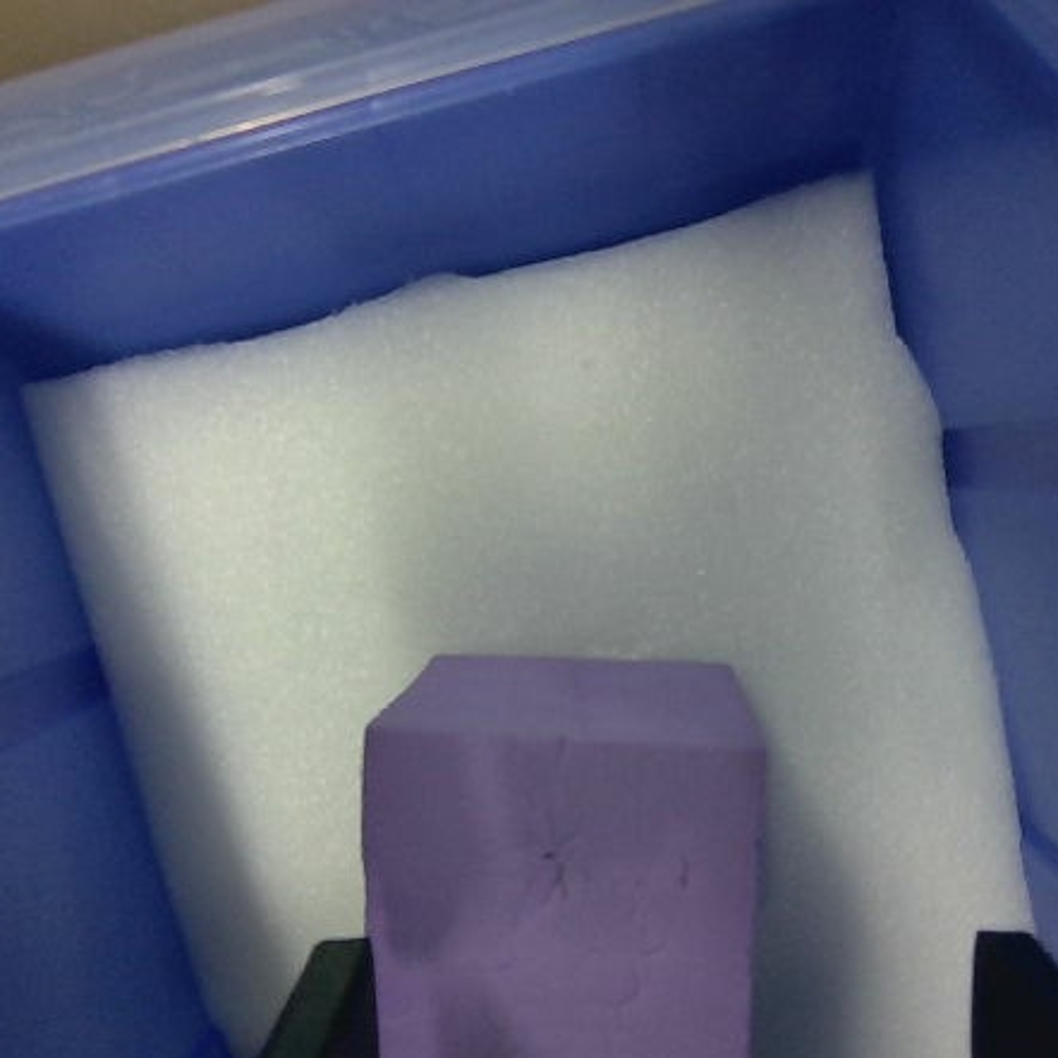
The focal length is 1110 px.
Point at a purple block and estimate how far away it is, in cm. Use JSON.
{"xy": [561, 807], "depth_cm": 16.2}
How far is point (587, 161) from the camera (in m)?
0.191
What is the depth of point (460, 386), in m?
0.215
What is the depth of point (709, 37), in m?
0.171
